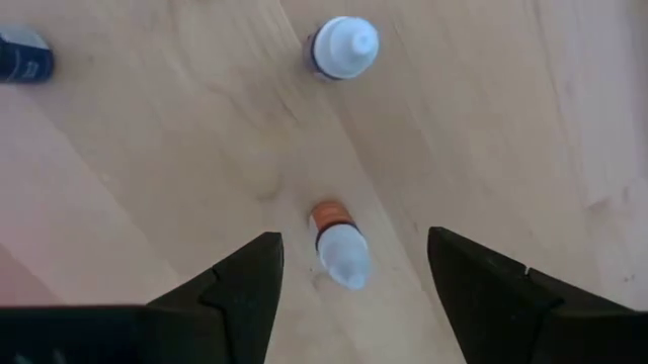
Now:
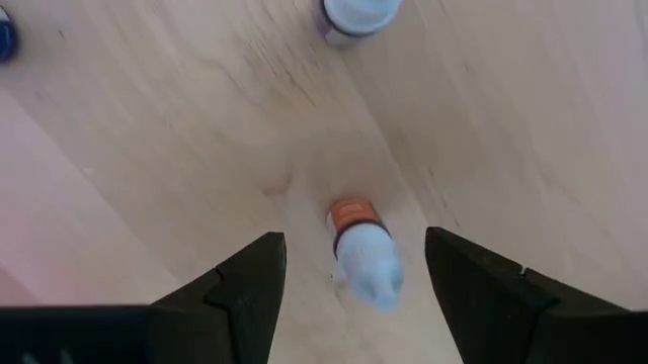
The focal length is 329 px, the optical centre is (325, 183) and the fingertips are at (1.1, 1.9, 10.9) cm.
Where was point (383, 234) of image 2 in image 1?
[355, 232]
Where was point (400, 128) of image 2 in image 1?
[370, 148]
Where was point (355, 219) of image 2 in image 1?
[334, 221]
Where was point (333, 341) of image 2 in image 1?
[311, 327]
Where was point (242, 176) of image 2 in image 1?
[238, 183]
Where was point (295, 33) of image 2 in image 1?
[288, 70]
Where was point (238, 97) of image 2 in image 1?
[238, 117]
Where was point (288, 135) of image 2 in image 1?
[278, 151]
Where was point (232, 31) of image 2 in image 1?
[235, 65]
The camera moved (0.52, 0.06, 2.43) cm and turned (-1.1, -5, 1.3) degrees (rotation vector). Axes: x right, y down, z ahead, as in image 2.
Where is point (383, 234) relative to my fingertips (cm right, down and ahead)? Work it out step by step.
Same point in image 1: (355, 232)
Lens distortion: small
Without the rotation = (355, 232) rotated by (1.1, 5, -1.3) degrees = (385, 225)
Disparity in y = 225 - 234 = -9 px, too small to triangulate
Estimated depth ~ 9.6 cm
Right of the camera = (x - centre x) * depth / focal length = (383 - 325) * 9.6 / 329 = 1.7 cm
Down from the camera = (y - centre y) * depth / focal length = (234 - 183) * 9.6 / 329 = 1.5 cm
Offset = (right, down, depth) - fingertips = (1.7, 1.5, 9.6) - (1.1, 1.9, 10.9) = (0.6, -0.4, -1.3) cm
Would closing now pinch that exact spot? yes
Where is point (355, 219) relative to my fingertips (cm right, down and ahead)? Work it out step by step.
Same point in image 1: (334, 221)
Lens distortion: small
Without the rotation = (334, 221) rotated by (1.1, 5, -1.3) degrees = (364, 214)
Disparity in x = 364 - 355 = 9 px, too small to triangulate
Estimated depth ~ 10.7 cm
Right of the camera = (x - centre x) * depth / focal length = (355 - 325) * 10.7 / 329 = 1.0 cm
Down from the camera = (y - centre y) * depth / focal length = (219 - 183) * 10.7 / 329 = 1.2 cm
Offset = (right, down, depth) - fingertips = (1.0, 1.2, 10.7) - (1.1, 1.9, 10.9) = (-0.1, -0.7, -0.2) cm
Would closing now pinch that exact spot? yes
